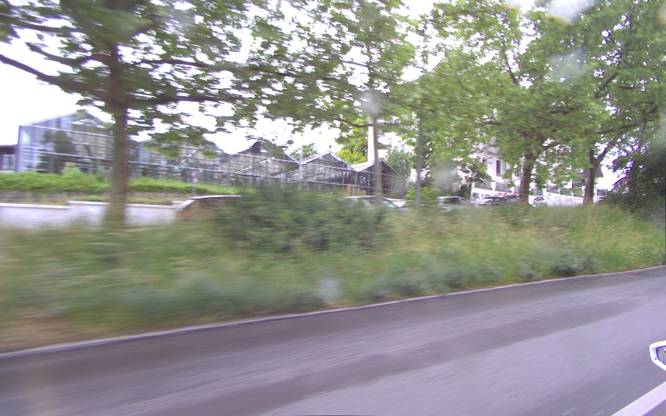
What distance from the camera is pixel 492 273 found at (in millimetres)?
7603

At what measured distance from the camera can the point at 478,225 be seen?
1053 cm

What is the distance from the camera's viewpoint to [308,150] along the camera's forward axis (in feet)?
203

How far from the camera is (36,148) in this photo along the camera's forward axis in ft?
67.8

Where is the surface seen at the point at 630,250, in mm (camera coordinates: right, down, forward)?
(10193, 1322, 11791)

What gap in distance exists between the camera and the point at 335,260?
23.0 feet

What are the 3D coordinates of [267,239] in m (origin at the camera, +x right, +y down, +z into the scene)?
(-1.33, 0.54, 6.66)

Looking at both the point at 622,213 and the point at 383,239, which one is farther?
the point at 622,213

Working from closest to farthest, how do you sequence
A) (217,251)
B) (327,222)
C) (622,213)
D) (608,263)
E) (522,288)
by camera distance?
(217,251)
(327,222)
(522,288)
(608,263)
(622,213)

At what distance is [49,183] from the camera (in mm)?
19448

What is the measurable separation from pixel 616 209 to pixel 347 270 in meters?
20.6

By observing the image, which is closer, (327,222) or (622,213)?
(327,222)

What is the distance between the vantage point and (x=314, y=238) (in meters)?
6.87

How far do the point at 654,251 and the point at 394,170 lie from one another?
2504cm

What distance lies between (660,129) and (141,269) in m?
37.6

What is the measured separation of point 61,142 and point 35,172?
27.7ft

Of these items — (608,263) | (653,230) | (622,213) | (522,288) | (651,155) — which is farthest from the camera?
(651,155)

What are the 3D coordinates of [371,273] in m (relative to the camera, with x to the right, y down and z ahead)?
(0.71, 1.18, 6.72)

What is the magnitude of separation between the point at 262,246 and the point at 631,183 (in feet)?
84.9

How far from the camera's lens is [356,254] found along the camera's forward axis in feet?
23.1

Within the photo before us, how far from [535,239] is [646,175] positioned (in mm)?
18007

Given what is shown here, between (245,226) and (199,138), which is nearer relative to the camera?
(245,226)

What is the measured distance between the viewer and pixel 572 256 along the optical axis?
9200mm
